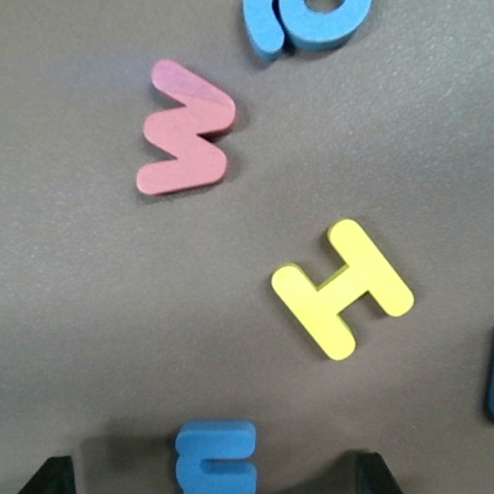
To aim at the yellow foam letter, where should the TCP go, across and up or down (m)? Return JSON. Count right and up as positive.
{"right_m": 0.043, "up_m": 0.067}
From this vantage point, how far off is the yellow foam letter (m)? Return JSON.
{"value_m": 0.131}
